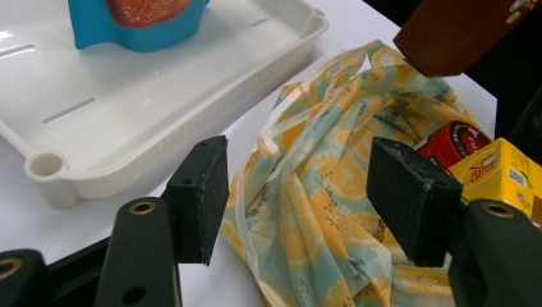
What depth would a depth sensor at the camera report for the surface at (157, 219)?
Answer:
6.7 cm
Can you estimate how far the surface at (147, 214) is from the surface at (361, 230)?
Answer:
12.6 cm
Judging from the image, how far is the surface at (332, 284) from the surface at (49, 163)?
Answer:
15.2 cm
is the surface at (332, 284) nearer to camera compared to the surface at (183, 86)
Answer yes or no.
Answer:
yes
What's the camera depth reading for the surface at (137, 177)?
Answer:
17.7 cm
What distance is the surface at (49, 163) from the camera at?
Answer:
13.5 cm
